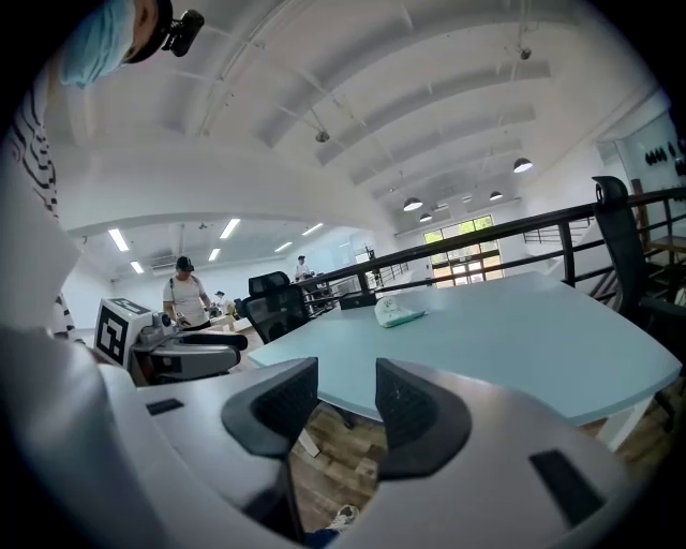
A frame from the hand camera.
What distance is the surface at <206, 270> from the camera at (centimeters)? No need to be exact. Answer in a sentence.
The distance from the camera to the surface at <206, 270> is 444 centimeters.

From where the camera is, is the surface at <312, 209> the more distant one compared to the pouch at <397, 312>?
Yes

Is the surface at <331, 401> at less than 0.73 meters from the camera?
Yes

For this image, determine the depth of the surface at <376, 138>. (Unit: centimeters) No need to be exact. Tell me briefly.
The surface at <376, 138> is at a depth of 319 centimeters.

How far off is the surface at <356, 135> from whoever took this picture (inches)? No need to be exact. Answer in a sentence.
The camera sees the surface at <356, 135> at a depth of 116 inches.

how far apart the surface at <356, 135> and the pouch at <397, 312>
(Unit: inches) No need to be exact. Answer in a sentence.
A straight line from the surface at <356, 135> to the pouch at <397, 312> would be 161 inches long.

